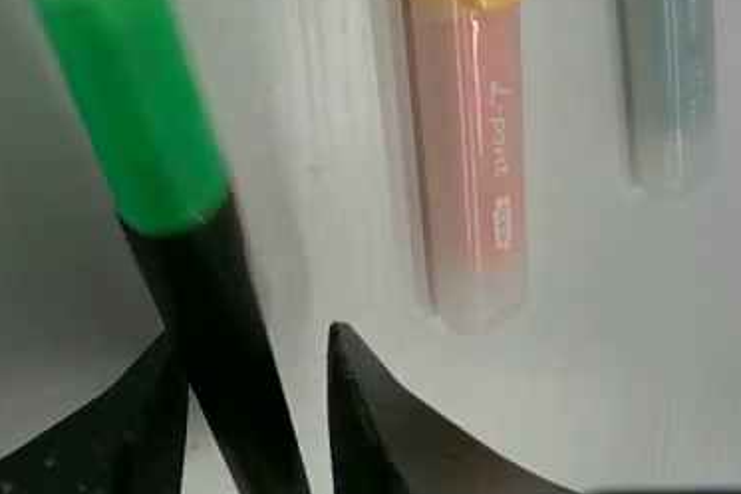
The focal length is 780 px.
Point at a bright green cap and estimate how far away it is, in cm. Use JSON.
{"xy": [102, 2], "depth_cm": 8.8}
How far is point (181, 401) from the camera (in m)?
0.13
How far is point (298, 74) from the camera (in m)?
0.15
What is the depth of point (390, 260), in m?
0.17
